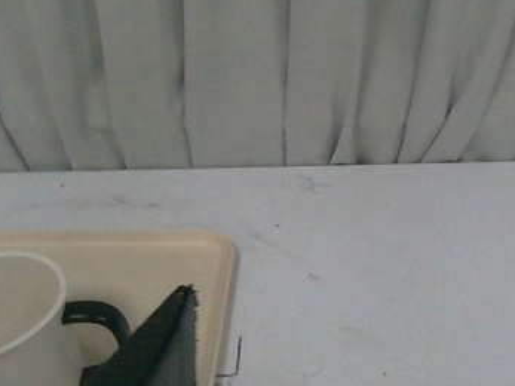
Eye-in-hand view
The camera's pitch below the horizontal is 34 degrees.
